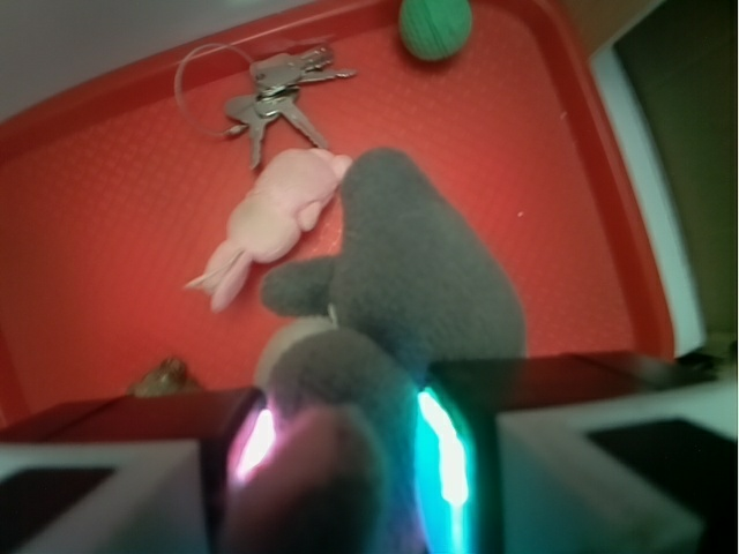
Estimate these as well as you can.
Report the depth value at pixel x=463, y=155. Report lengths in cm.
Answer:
Around 24.4 centimeters.
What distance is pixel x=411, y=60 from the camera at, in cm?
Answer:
Depth: 24.3 centimeters.
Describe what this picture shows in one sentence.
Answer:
A gripper is over a red tray holding a grey plush toy, a small pink rabbit-like figure, a bunch of keys on a wire ring, a green ball and a partly hidden brownish object.
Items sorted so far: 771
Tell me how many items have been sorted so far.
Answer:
771 items
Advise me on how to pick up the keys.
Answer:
Pinch the keys or hook their thin wire ring, and lift slowly since they can swing.
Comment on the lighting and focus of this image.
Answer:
The image is dim and a bit soft, with bright pink and cyan glare near the blurry gripper jaws.
